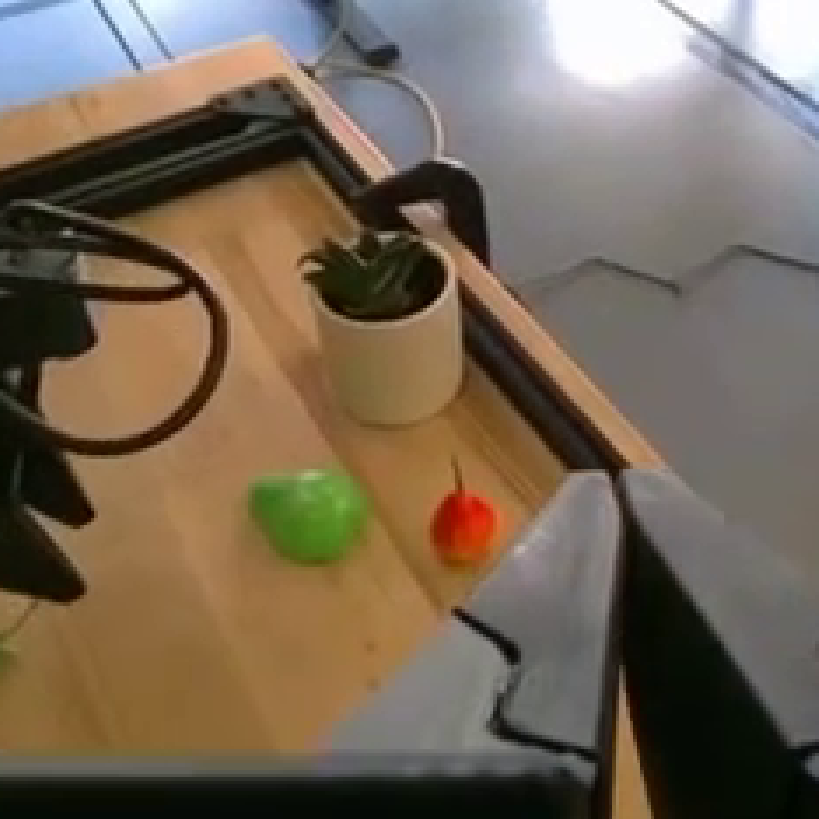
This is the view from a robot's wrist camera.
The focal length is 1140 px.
between the small potted plant and the green fruit at pixel [309, 505], the smaller one irl is the green fruit.
The way the green fruit at pixel [309, 505] must go, vertically in the frame, to land at the small potted plant is up.
